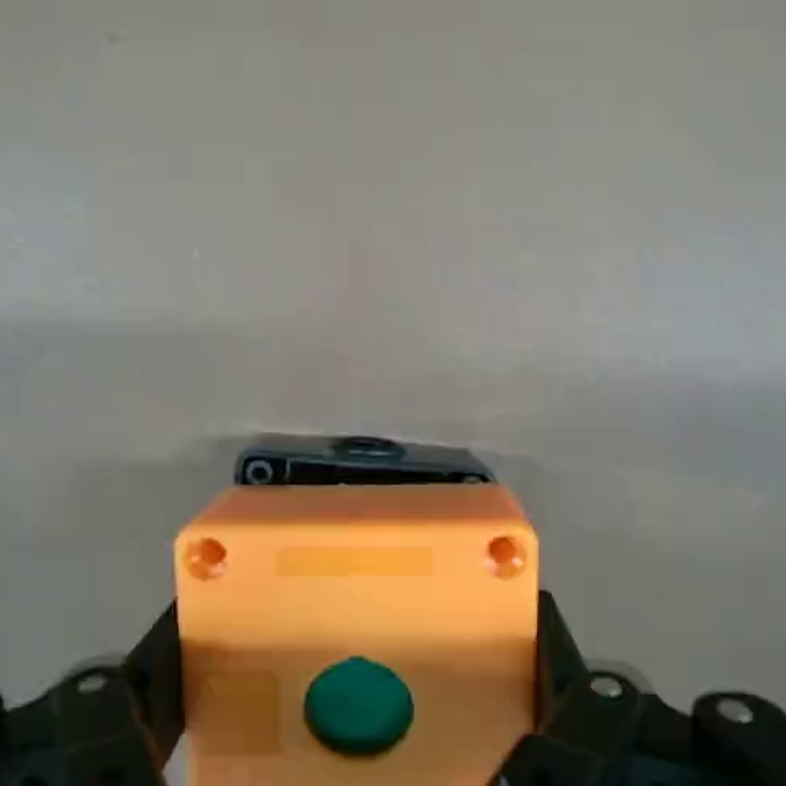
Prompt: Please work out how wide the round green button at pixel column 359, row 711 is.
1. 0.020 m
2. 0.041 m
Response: 1

